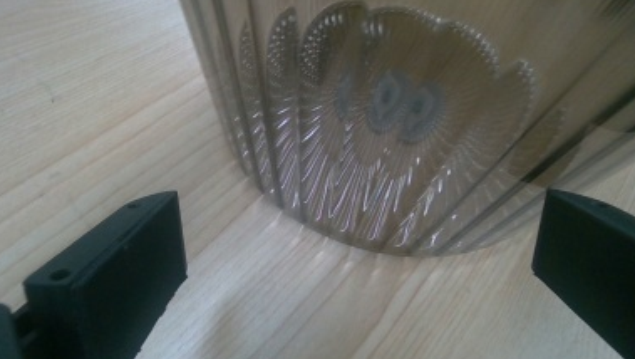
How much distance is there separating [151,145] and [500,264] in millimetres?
159

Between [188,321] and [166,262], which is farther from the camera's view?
[188,321]

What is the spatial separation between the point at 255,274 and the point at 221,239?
0.065 ft

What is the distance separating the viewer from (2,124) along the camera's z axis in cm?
16.2

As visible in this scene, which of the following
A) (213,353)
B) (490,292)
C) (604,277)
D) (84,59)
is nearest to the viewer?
(604,277)

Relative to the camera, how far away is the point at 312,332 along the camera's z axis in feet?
0.422

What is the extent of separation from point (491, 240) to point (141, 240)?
132 mm

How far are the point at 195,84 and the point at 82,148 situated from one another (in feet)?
0.195

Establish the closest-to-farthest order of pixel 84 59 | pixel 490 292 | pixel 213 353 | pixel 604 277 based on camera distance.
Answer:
pixel 604 277 → pixel 213 353 → pixel 490 292 → pixel 84 59

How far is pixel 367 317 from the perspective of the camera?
133 mm

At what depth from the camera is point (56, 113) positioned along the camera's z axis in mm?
168

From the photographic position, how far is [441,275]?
5.67 inches

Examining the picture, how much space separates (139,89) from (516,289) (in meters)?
0.193

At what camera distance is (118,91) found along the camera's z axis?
0.584 feet

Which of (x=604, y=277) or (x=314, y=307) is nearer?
(x=604, y=277)

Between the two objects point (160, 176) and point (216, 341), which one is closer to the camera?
point (216, 341)

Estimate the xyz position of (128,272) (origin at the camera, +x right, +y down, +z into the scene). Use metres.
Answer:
(-0.034, 0.017, 0.065)

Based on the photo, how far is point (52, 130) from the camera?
0.533 feet

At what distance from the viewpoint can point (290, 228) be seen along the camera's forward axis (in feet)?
0.486

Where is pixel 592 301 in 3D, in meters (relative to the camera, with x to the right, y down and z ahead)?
(0.054, 0.024, 0.071)

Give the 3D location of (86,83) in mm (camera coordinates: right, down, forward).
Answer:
(-114, -48, 179)

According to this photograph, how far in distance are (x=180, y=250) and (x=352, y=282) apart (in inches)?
2.96

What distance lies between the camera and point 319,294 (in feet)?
0.445
